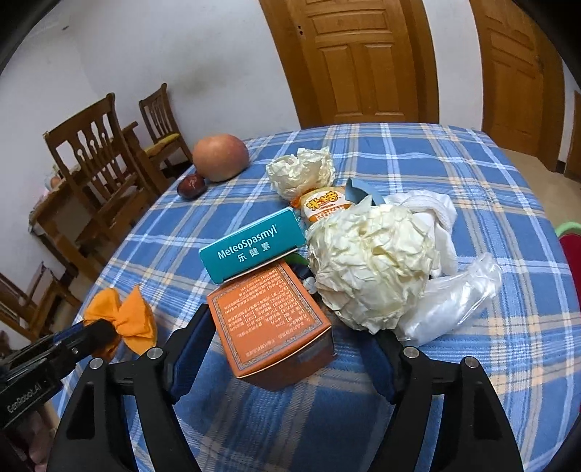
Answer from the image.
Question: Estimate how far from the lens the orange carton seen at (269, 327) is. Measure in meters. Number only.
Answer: 0.087

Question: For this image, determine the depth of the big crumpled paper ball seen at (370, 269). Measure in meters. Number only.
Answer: 0.070

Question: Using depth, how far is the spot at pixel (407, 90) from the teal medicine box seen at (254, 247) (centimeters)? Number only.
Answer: 173.4

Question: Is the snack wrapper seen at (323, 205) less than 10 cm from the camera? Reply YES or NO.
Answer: NO

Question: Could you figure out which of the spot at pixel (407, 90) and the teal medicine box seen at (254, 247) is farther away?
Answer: spot at pixel (407, 90)

